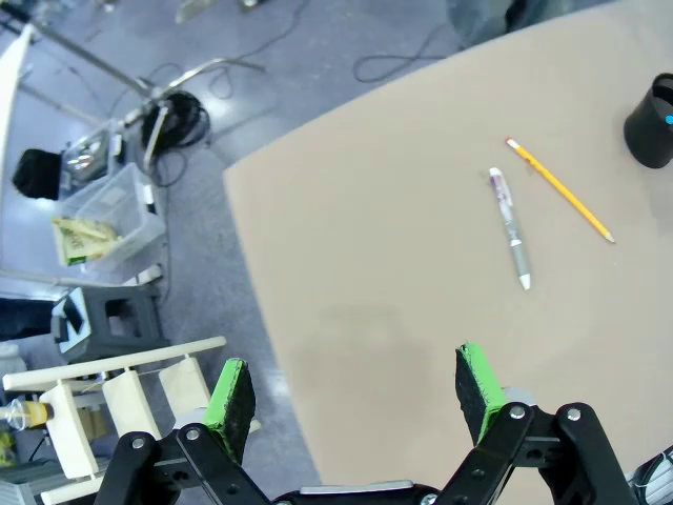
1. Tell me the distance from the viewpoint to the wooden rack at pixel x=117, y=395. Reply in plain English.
Measured from the camera, the wooden rack at pixel x=117, y=395 is 118.2 centimeters away.
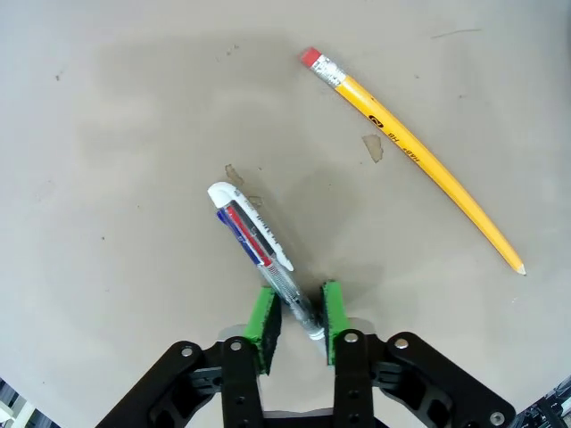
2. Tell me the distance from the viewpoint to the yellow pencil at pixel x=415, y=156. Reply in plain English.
Measured from the camera, the yellow pencil at pixel x=415, y=156 is 12.3 centimeters away.
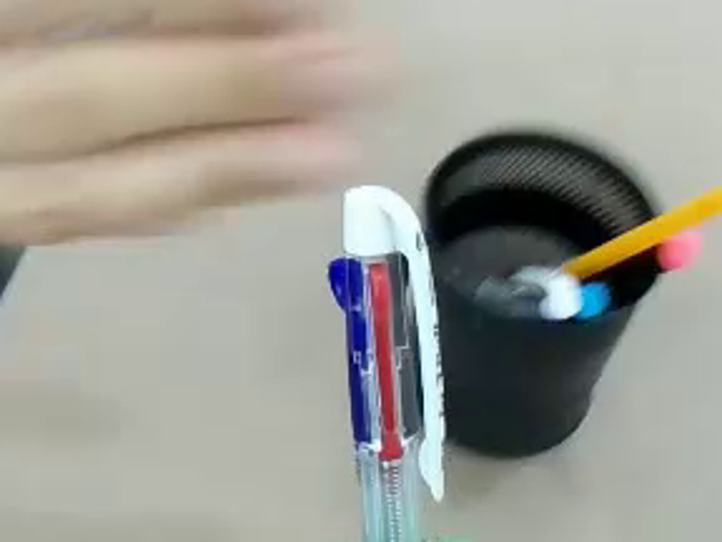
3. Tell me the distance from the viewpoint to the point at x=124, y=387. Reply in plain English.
Measured from the camera, the point at x=124, y=387 is 35.0 centimeters away.
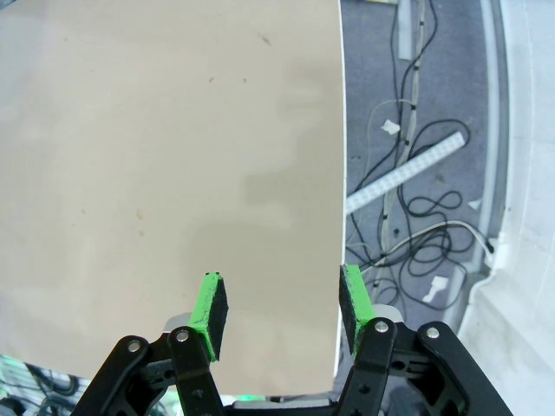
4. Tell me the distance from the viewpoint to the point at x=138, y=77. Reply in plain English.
Measured from the camera, the point at x=138, y=77 is 31.0 centimeters away.
